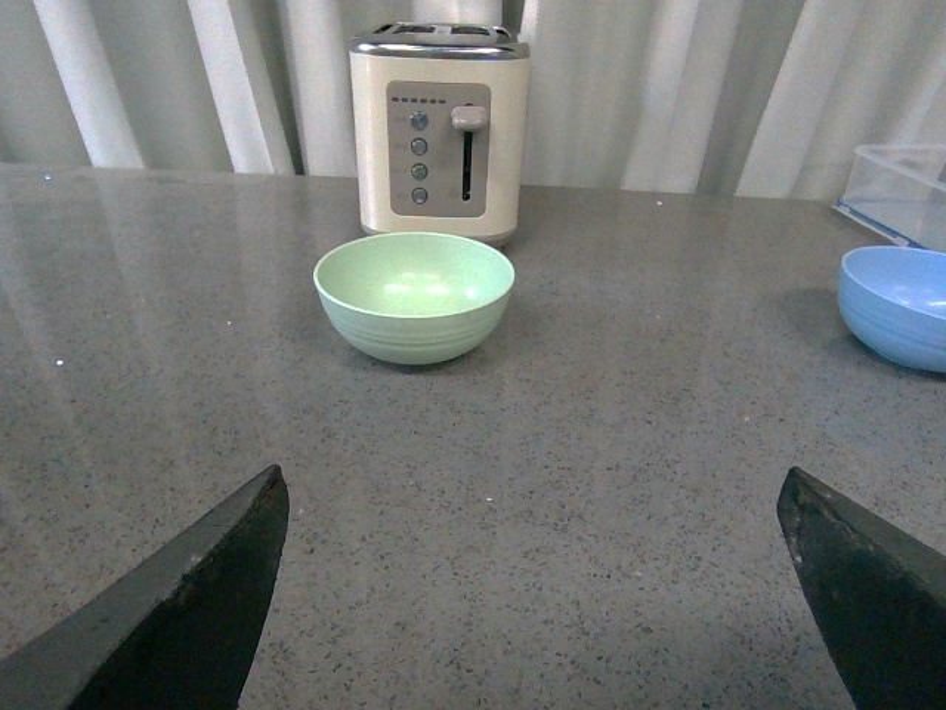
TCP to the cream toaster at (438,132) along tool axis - 0.445 m.
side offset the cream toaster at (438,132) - Left 0.037 m.
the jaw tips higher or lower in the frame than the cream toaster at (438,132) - Lower.
